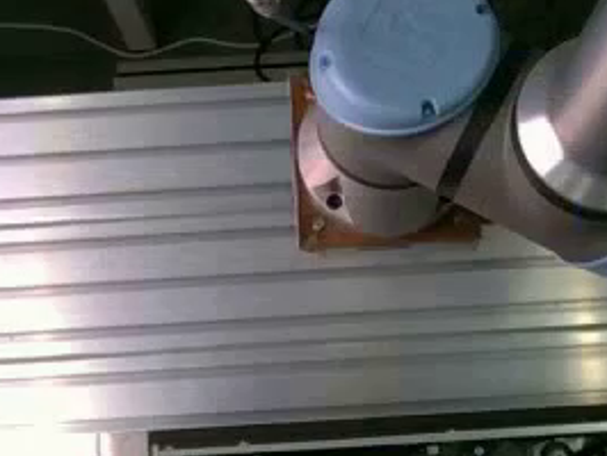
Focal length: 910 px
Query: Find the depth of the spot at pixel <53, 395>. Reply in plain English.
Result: In this image, the depth of the spot at pixel <53, 395> is roughly 52.3 cm.
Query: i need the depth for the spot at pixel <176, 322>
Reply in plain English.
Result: Judging by eye, the spot at pixel <176, 322> is 53.1 cm from the camera.
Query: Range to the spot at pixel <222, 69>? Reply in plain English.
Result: In camera coordinates, the spot at pixel <222, 69> has a depth of 127.6 cm.
